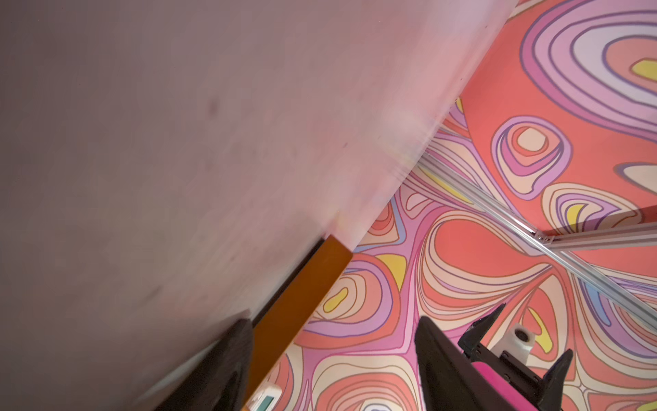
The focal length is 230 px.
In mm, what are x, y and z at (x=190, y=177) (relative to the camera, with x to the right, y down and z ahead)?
(-19, -3, 31)

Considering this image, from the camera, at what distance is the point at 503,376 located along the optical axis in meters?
0.338

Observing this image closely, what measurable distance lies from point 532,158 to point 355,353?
65.7cm

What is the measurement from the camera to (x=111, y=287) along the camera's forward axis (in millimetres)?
31

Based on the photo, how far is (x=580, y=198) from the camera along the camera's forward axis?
1.727ft

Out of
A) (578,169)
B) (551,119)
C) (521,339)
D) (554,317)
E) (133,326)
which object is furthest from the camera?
(554,317)

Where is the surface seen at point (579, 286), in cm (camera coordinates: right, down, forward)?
(72.7, 23.2, 66.9)

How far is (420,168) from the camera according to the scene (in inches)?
31.49

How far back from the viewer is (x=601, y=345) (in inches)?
24.76

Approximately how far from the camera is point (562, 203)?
0.570 meters

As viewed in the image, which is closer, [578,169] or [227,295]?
[227,295]

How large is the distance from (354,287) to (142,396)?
69.8 centimetres

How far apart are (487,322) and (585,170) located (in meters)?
0.380

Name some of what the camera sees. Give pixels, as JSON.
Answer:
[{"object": "wine glass rack", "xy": [302, 295]}, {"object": "table", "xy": [142, 142]}]

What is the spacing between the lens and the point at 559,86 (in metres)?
0.388

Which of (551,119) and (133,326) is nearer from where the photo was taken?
(133,326)

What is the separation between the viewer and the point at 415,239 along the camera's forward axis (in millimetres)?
739

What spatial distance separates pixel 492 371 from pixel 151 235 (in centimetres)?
46.4
